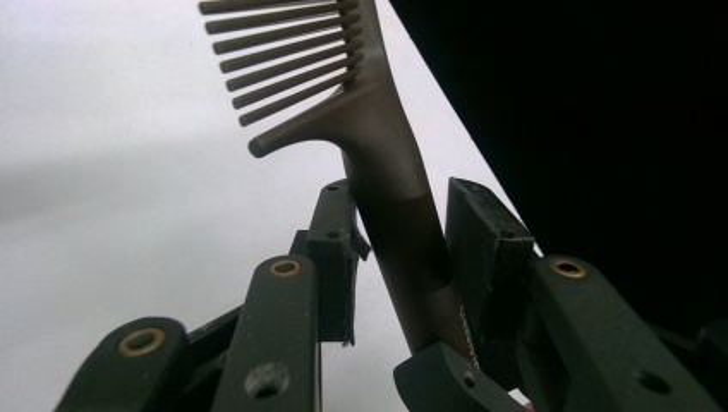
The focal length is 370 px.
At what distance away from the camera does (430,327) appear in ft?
0.33

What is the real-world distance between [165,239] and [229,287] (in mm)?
37

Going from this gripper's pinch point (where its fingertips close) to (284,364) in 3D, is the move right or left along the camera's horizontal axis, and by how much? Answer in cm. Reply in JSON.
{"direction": "left", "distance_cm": 2.1}

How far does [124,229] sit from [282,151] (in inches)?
3.91

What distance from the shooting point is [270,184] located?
0.22 metres

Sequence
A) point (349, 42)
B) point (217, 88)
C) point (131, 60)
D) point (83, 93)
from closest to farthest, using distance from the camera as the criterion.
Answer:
point (349, 42) → point (83, 93) → point (131, 60) → point (217, 88)

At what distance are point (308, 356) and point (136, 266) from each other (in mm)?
141

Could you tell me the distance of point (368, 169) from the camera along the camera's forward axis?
3.57 inches

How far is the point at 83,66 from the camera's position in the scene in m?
0.18

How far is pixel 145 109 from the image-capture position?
0.19 meters

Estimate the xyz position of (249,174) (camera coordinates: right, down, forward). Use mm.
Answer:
(-64, -18, 212)

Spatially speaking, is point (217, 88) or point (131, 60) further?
point (217, 88)

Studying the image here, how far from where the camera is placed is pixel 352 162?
0.301 feet

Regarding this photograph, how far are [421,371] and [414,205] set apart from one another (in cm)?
4.7

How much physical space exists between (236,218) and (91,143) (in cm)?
7.3

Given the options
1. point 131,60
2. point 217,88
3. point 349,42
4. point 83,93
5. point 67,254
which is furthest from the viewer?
point 217,88

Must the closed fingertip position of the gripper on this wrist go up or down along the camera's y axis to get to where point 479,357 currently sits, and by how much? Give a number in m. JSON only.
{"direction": "down", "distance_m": 0.034}

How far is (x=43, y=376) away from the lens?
0.13 m

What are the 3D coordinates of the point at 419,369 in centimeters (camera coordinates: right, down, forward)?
(1.6, 4.5, 10.2)

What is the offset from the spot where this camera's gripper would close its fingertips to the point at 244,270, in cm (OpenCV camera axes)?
(-7.0, 2.6, 7.6)

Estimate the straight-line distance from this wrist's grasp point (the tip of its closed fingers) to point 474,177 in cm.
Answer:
27.0

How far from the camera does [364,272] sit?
0.23 metres

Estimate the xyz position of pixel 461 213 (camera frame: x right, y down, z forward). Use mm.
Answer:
(25, 2, 93)

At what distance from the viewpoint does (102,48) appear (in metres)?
0.19

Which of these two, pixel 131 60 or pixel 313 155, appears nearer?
pixel 131 60

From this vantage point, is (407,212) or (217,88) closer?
(407,212)

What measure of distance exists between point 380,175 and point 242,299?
12.3 cm
